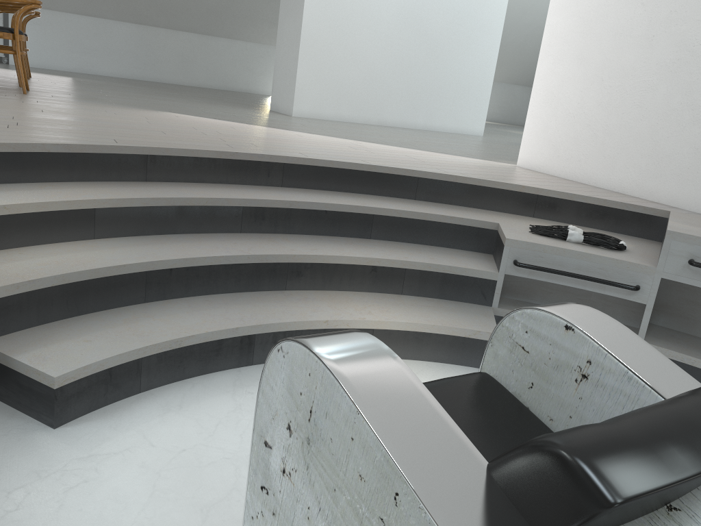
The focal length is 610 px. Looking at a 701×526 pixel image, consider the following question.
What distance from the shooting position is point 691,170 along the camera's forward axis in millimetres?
3332

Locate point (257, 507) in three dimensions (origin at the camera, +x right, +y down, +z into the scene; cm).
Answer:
(-20, 56, 129)

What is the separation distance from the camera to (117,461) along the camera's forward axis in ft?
5.66

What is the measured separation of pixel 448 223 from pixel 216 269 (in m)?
1.27

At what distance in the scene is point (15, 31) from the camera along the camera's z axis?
15.5ft

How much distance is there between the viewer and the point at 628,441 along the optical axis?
82 cm

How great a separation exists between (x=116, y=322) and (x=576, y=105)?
321 centimetres

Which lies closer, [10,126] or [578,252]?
[578,252]

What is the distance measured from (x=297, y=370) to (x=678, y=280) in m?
2.15

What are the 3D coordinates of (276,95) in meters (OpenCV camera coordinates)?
(-0.85, -1.71, 6.98)

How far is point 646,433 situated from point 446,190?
2729mm

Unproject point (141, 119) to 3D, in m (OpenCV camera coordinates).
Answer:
(-1.43, -0.86, 4.15)

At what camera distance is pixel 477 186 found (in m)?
3.49

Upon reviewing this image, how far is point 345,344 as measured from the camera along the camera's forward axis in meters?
1.11

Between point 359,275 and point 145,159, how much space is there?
119cm

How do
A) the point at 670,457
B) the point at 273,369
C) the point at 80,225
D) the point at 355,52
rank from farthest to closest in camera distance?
the point at 355,52 → the point at 80,225 → the point at 273,369 → the point at 670,457

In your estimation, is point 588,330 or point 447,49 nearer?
point 588,330

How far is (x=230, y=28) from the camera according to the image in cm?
1071

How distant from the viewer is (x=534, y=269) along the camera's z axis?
9.19 feet

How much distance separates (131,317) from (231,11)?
9.17m

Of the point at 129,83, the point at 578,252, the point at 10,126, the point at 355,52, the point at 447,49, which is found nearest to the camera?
the point at 578,252

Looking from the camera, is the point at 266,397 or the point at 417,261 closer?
the point at 266,397

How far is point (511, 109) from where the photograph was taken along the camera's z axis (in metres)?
14.4
